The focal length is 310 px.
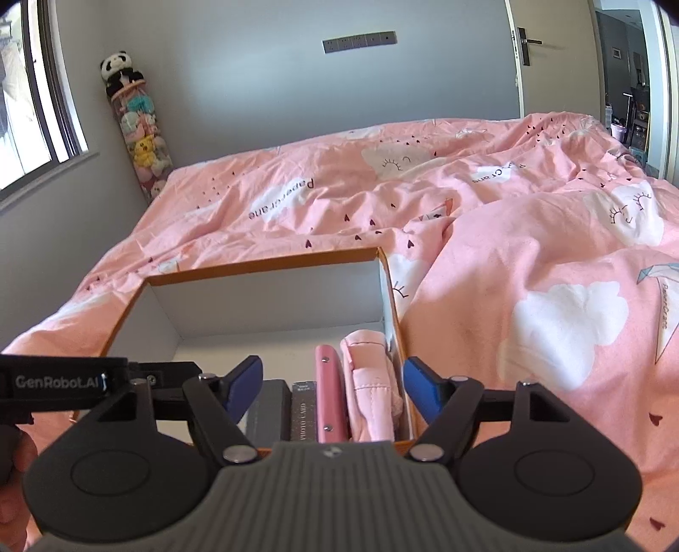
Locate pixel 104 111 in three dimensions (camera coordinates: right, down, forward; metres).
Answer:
(-1.507, -1.150, 1.441)

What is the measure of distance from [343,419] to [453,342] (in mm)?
151

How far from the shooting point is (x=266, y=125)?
1.804m

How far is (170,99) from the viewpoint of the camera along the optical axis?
5.441ft

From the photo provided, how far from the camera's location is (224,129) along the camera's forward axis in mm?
1812

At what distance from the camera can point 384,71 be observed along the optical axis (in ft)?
5.197

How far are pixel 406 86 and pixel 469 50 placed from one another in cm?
49.6

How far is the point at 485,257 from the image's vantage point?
33.9 cm

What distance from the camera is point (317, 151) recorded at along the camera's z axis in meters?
0.764

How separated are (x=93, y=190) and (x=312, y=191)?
63.78 inches

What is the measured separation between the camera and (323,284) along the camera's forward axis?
363 millimetres

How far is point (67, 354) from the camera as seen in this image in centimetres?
32.7

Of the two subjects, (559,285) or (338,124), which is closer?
(559,285)

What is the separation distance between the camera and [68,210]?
4.094ft

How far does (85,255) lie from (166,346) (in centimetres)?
153.8

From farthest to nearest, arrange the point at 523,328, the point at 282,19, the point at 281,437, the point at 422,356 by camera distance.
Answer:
the point at 282,19
the point at 422,356
the point at 523,328
the point at 281,437

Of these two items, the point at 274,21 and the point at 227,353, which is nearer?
the point at 227,353

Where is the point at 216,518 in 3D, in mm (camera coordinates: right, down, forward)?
(-19, 37, 38)

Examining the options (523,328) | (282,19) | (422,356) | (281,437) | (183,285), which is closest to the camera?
(281,437)

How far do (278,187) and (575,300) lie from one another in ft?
2.133

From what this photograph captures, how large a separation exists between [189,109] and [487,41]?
1968mm

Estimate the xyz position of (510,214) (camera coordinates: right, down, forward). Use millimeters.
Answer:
(238, -96, 373)

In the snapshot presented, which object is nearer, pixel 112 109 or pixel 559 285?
pixel 559 285
